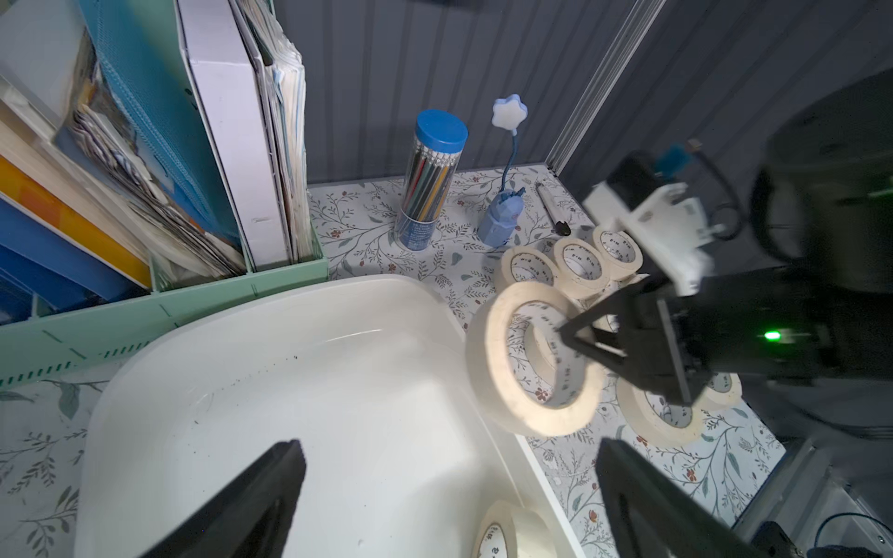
<question>How far off are the gripper fingertips from the green light near x=773, y=335 in inches?</question>
<answer>7.8</answer>
